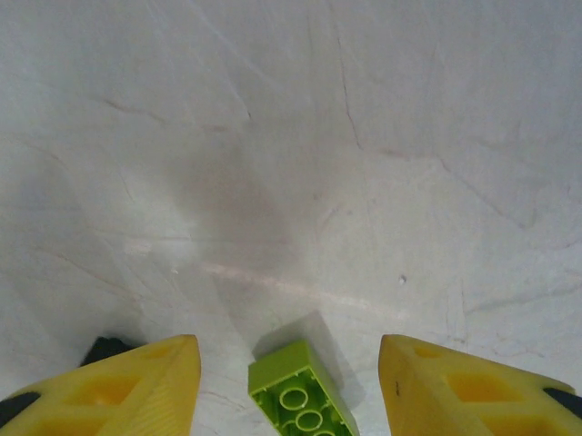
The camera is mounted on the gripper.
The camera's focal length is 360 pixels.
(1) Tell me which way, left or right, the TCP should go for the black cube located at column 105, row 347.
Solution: Left
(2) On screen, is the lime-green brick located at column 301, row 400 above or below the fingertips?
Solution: Below
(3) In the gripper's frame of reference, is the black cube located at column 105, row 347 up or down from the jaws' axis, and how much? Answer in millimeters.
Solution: Down: 47 millimeters
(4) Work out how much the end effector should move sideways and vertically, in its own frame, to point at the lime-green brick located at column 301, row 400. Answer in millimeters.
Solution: Right: 7 millimeters, then down: 77 millimeters
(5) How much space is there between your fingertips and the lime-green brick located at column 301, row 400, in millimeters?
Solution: 89 millimeters
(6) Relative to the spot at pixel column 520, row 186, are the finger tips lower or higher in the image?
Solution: Lower
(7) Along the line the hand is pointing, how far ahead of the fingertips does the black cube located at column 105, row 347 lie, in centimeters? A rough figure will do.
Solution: 5 centimeters
